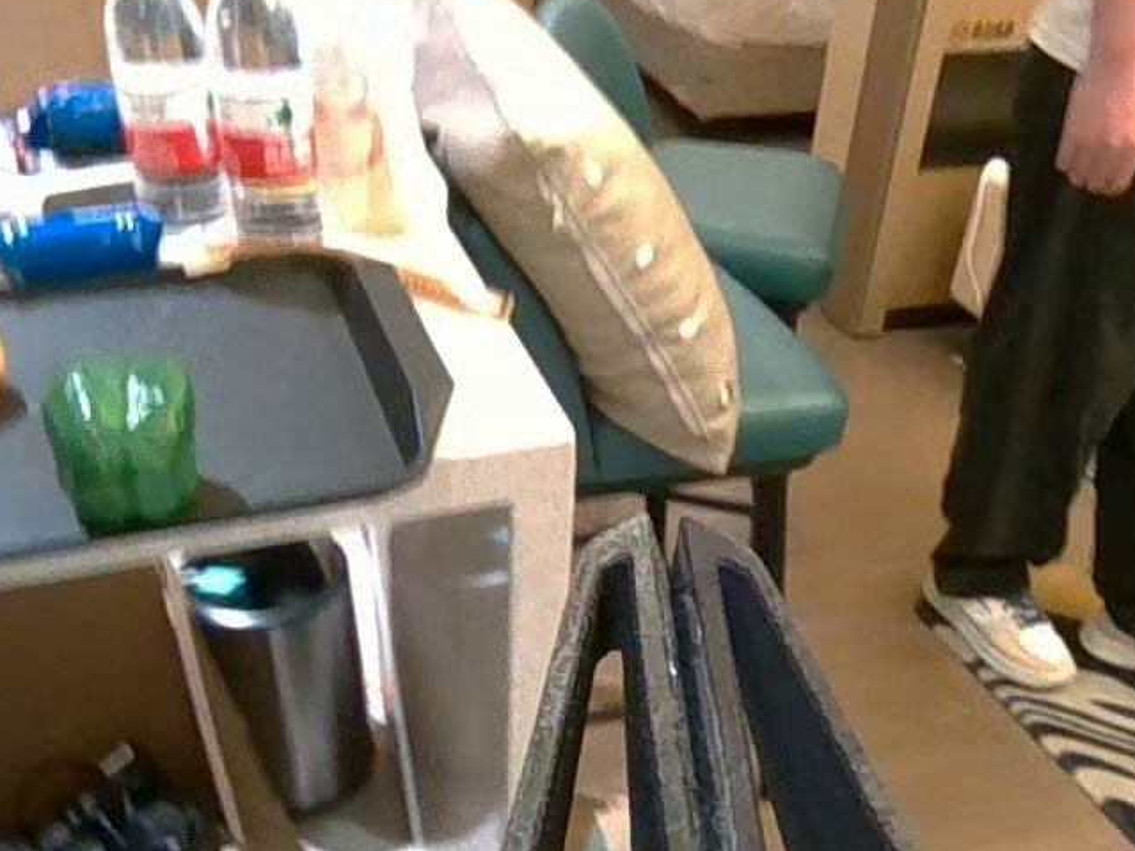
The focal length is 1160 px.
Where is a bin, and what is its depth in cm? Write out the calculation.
Pixel: (269, 594)
Opposite edges: (234, 695), (357, 654)
Span in the image = √((357 − 234)² + (695 − 654)²) = 130 px
Physical span ≈ 15.0 cm
Distance from the camera = focal length × physical span / span in the image = 1160 × 15.0 / 130 = 133.8 cm
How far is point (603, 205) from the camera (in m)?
0.936
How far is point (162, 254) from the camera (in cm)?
77.6
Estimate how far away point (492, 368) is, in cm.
71.1
